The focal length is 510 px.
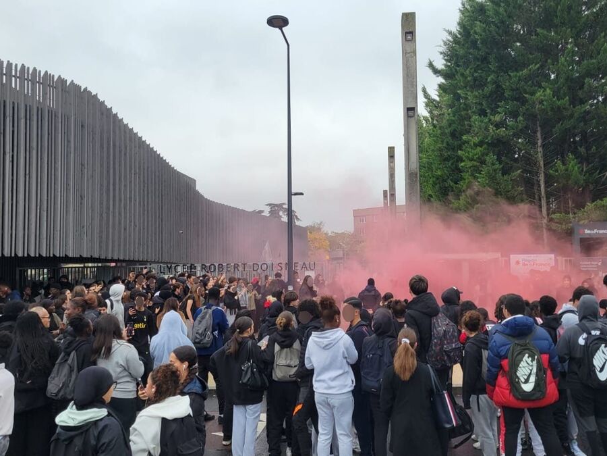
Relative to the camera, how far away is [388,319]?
5.20m

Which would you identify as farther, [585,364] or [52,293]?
[52,293]

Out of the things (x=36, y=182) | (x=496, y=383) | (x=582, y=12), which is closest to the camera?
(x=496, y=383)

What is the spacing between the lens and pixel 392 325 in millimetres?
5322

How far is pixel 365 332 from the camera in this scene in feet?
19.0

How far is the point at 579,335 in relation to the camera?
17.1 feet

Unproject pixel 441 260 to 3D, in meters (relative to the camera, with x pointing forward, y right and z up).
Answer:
(19.55, 5.36, -1.26)

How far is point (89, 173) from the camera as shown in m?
17.2

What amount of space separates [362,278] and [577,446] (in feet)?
54.4

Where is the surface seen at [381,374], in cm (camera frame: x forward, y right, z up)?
(519, 80, -150)

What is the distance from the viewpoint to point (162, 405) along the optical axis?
138 inches

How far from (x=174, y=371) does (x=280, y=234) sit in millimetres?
51010

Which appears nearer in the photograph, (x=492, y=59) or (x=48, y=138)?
(x=48, y=138)

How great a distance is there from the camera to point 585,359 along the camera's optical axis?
16.3 feet

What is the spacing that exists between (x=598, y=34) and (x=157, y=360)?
80.9ft

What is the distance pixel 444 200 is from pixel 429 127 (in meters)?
6.67

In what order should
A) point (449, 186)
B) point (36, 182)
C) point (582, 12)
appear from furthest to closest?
point (449, 186)
point (582, 12)
point (36, 182)

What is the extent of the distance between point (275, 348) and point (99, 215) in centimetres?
1373

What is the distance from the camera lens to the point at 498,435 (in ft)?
22.1

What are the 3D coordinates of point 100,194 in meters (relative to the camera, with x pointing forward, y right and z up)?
(18.03, -6.89, 1.13)

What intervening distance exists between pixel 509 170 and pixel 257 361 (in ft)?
72.8

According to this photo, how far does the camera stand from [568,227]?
22.4 m

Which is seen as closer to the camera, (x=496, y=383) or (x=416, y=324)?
(x=496, y=383)
